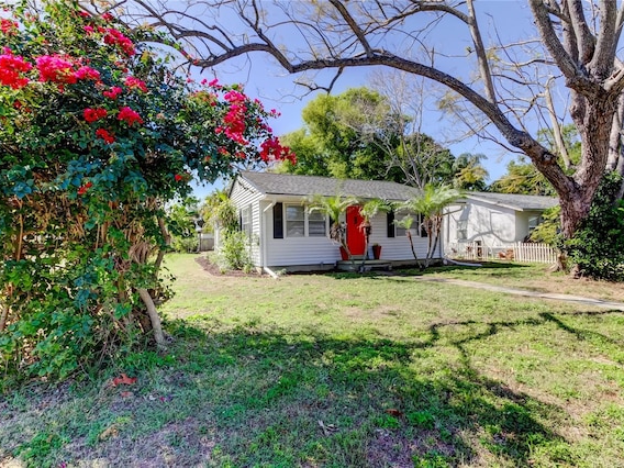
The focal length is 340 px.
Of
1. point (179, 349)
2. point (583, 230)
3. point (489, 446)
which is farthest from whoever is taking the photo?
point (583, 230)

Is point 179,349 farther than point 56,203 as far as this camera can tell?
Yes

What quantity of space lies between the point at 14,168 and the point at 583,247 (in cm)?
1059

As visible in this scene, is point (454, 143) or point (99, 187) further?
point (454, 143)

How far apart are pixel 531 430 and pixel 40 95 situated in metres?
4.56

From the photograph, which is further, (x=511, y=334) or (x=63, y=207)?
(x=511, y=334)

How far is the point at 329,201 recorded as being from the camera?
1048cm

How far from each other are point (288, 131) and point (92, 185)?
94.7ft

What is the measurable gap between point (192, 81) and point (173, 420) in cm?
335

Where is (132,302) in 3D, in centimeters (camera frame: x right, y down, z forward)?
(-180, 69, 339)

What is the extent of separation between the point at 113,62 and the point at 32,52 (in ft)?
2.02

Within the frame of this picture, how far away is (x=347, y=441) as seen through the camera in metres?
2.28

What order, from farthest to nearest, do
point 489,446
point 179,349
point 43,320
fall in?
1. point 179,349
2. point 43,320
3. point 489,446

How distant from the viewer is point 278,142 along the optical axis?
3.77 meters

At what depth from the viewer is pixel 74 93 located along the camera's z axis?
2789 millimetres

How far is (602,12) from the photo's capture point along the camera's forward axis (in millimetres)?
6143

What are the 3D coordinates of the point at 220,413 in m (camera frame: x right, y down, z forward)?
(-0.72, 1.40, 2.64)

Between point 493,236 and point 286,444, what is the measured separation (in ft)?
64.1

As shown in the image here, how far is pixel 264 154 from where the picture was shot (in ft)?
12.1

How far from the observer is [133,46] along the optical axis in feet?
11.5

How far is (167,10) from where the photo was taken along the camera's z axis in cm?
556

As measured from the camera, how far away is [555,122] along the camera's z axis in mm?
10896

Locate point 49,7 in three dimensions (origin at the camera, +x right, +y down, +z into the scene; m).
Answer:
(-2.38, -2.07, 3.10)
